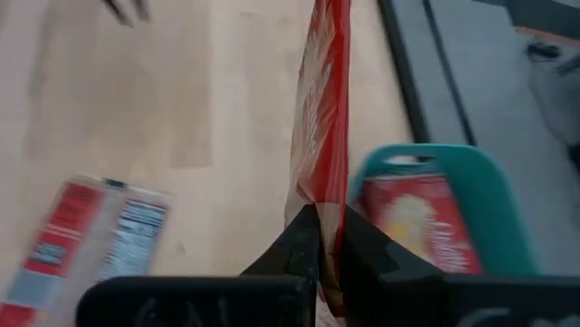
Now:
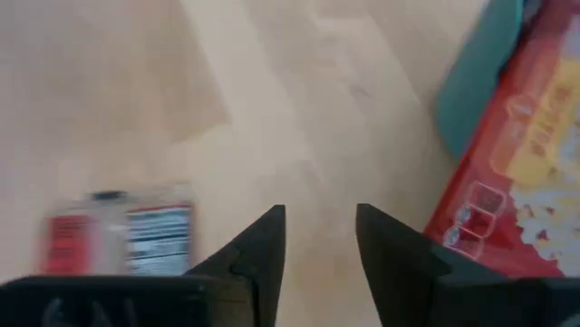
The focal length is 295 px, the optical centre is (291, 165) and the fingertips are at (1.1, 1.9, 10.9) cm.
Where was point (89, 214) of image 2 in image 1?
[98, 190]
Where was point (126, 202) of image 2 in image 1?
[127, 192]
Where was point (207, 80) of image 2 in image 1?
[207, 134]
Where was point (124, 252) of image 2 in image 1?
[115, 223]
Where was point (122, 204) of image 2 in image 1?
[123, 192]
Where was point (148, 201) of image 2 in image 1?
[141, 196]
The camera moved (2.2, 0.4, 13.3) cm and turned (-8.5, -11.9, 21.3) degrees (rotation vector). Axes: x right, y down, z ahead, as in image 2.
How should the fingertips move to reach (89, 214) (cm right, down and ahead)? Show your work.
Match in image 1: (98, 190)
Lens distortion: small
Without the rotation = (98, 190) rotated by (8.5, 11.9, -21.3) degrees = (189, 197)
Shift in x = 189 - 89 = 100 px
Pixels from centre = 189 - 291 = -102 px
Depth = (focal length * move right - pixels from centre * move ahead) / shift = (295 * 2.2 - (-102) * 13.3) / 100 = (649 - (-1356.6)) / 100 = 2005.6 / 100 = 20.1 cm
Right of the camera = (x - centre x) * depth / focal length = (89 - 291) * 20.1 / 295 = -13.8 cm
Down from the camera = (y - centre y) * depth / focal length = (214 - 165) * 20.1 / 295 = 3.3 cm
Offset = (right, down, depth) - fingertips = (-13.8, 3.3, 20.1) - (1.1, 1.9, 10.9) = (-14.9, 1.4, 9.2) cm
Between the fingers? no
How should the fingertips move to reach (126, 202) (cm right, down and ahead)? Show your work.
Match in image 1: (127, 192)
Lens distortion: small
Without the rotation = (127, 192) rotated by (8.5, 11.9, -21.3) degrees = (211, 190)
Shift in x = 211 - 126 = 85 px
Pixels from centre = 211 - 291 = -80 px
Depth = (focal length * move right - pixels from centre * move ahead) / shift = (295 * 2.2 - (-80) * 13.3) / 85 = (649 - (-1064)) / 85 = 1713 / 85 = 20.2 cm
Right of the camera = (x - centre x) * depth / focal length = (126 - 291) * 20.2 / 295 = -11.3 cm
Down from the camera = (y - centre y) * depth / focal length = (202 - 165) * 20.2 / 295 = 2.5 cm
Offset = (right, down, depth) - fingertips = (-11.3, 2.5, 20.2) - (1.1, 1.9, 10.9) = (-12.4, 0.6, 9.3) cm
Between the fingers? no
